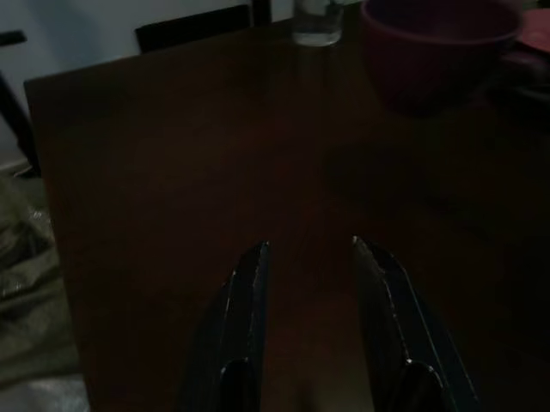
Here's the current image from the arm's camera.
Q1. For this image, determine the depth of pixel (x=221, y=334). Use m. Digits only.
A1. 0.070

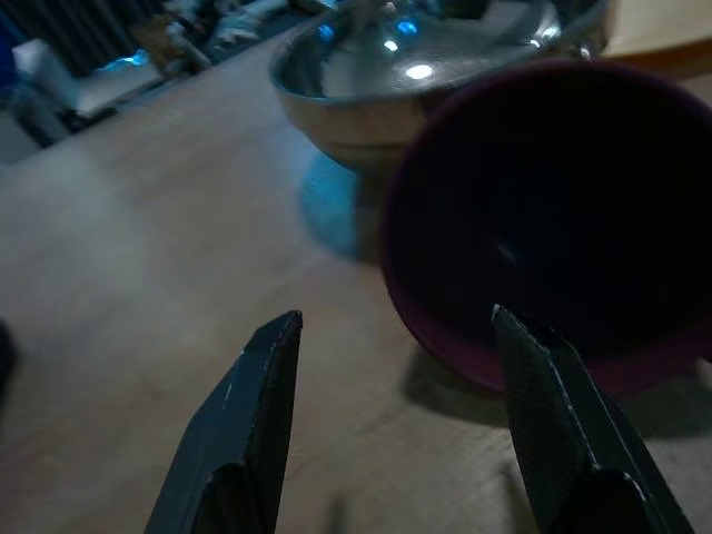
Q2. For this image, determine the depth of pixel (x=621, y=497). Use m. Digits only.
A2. 0.064

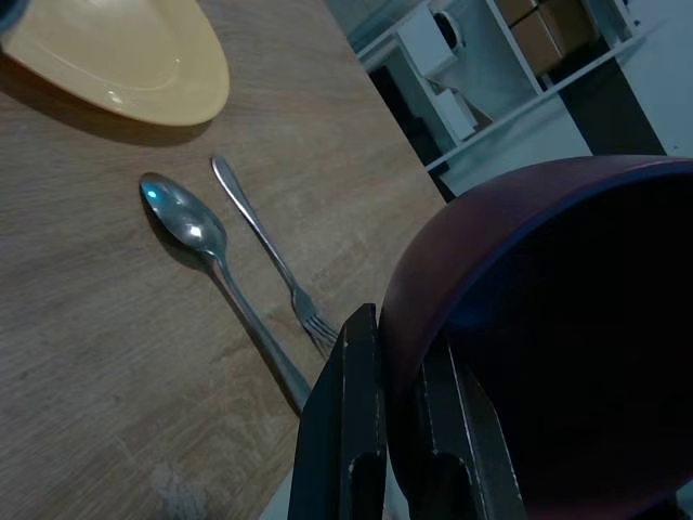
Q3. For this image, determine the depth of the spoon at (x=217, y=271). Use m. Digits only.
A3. 0.265

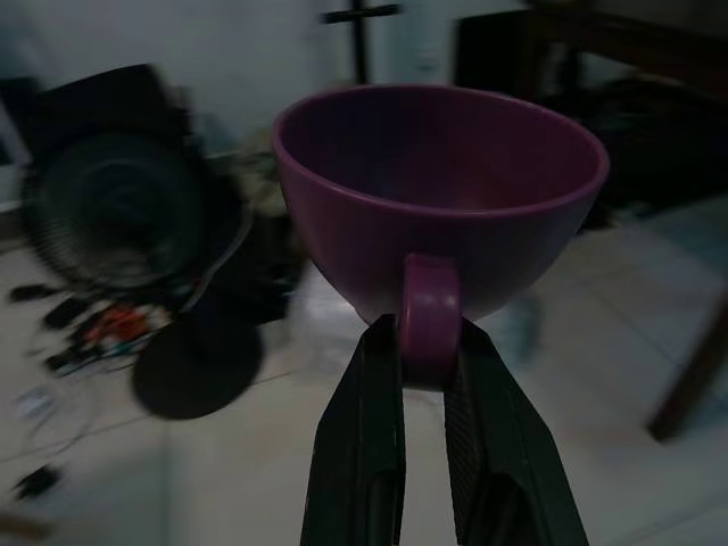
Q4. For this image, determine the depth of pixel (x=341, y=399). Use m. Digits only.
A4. 0.081

